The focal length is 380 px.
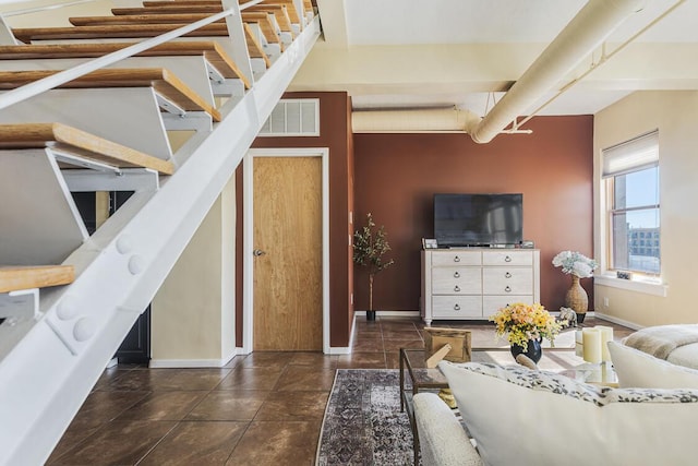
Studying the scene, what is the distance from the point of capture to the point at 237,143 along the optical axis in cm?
143

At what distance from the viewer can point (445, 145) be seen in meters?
5.72

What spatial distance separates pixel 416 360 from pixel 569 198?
4619 millimetres

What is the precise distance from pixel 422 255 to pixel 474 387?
15.6 ft

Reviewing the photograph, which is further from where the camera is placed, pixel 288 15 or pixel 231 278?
pixel 231 278

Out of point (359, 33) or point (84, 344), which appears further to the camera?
point (359, 33)

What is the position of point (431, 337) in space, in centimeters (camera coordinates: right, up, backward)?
(48, -61, -221)

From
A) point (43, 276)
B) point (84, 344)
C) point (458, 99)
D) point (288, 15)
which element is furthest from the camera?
point (458, 99)

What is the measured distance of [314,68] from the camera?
3.68m

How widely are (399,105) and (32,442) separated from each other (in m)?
5.12

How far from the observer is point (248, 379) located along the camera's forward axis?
323cm

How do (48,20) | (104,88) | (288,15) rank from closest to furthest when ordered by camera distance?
(104,88)
(288,15)
(48,20)

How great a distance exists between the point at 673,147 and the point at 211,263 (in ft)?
16.7

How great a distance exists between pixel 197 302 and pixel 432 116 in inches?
144

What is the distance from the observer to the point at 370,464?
1.94 m

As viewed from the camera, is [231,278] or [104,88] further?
[231,278]

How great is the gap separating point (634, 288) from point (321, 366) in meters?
4.10

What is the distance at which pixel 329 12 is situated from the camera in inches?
119

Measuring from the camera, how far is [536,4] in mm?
2973

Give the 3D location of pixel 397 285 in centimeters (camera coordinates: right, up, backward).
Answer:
(74, -79, -573)

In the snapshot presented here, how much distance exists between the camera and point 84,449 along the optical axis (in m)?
2.16

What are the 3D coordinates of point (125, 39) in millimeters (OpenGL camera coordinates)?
(-910, 788, -1543)

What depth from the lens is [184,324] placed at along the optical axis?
3.59 meters
